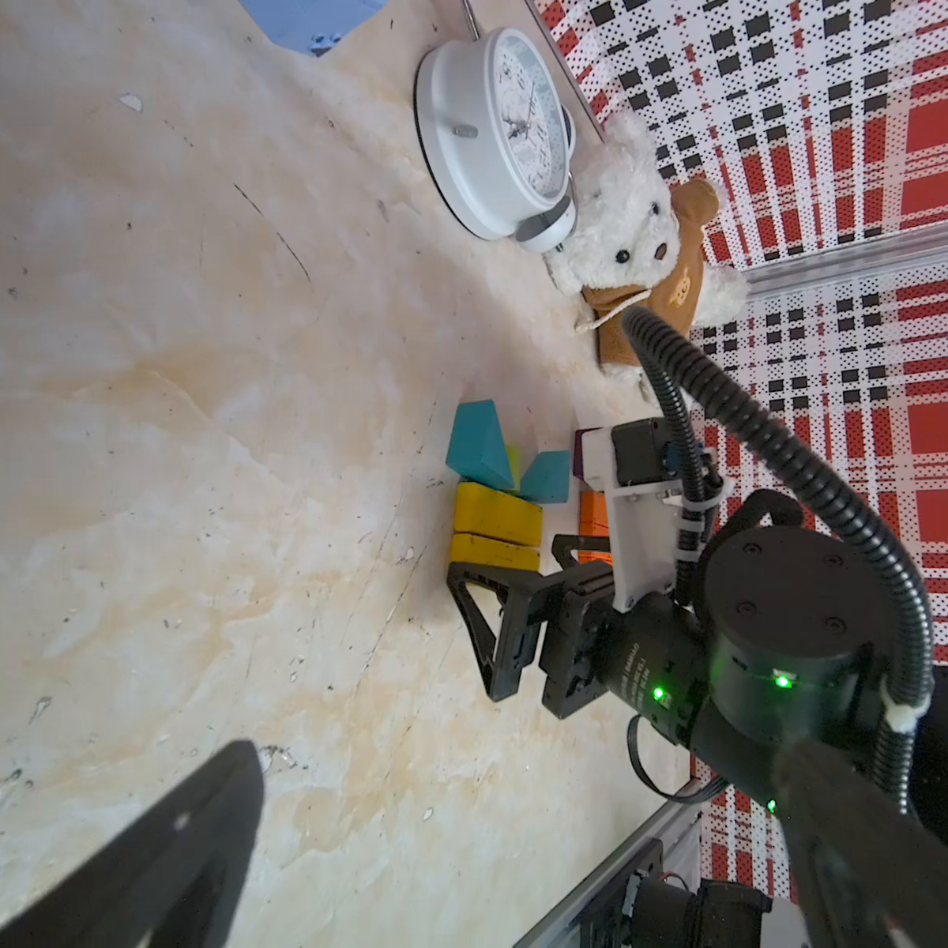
Looking at the image, is the short yellow block at (491, 515) situated on the gripper's left or right?
left

Gripper aimed at the teal block at (475, 445), within 2.8 centimetres?
no

From the fingertips, how far forward (along the gripper axis) is the short yellow block at (491, 515)? No need to be exact.
24 centimetres

find the forward offset of the teal block at (475, 445) from the fingertips along the gripper's axis
No need to be exact.
24 centimetres

